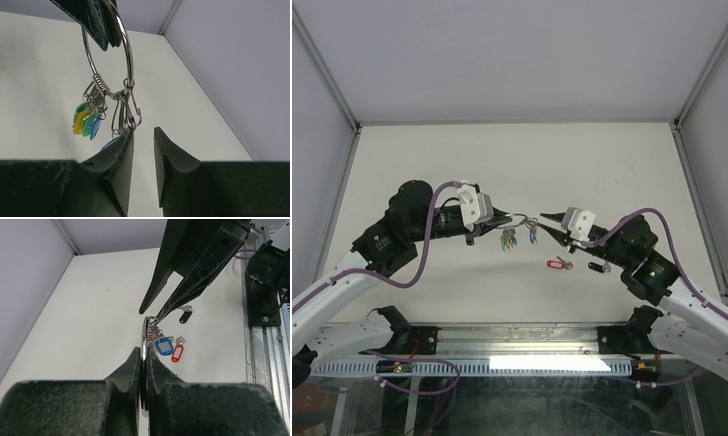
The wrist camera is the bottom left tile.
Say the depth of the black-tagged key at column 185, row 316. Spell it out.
five hundred seven millimetres
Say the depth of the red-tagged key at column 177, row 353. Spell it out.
four hundred fifty-nine millimetres
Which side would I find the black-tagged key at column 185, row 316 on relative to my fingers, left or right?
right
